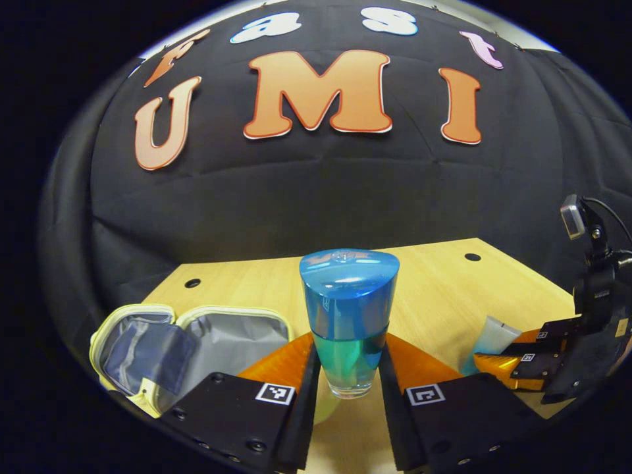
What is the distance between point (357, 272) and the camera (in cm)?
8.2

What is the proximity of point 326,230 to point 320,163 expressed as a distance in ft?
0.76

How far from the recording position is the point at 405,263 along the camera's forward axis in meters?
0.56

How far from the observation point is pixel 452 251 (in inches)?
22.86

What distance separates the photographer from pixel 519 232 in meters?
0.66

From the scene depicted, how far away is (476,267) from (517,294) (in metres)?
0.17

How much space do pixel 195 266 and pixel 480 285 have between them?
913 mm

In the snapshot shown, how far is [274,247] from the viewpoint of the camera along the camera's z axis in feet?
2.22

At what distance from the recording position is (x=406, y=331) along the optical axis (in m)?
0.32

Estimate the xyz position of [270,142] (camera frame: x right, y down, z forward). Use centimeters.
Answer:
(-13.0, -28.4, 50.6)

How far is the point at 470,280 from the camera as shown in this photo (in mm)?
420

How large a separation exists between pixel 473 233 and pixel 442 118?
0.52 metres

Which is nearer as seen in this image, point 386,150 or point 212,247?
point 386,150

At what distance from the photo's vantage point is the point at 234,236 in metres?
0.65

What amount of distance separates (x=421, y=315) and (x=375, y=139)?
20.14 inches

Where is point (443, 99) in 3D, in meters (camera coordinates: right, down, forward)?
(0.353, -0.479, 0.413)

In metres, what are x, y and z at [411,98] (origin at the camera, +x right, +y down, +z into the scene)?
(0.246, -0.453, 0.430)

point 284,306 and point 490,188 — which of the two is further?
point 490,188

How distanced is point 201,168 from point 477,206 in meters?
0.94

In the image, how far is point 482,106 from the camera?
0.40 m

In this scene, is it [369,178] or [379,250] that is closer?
[369,178]
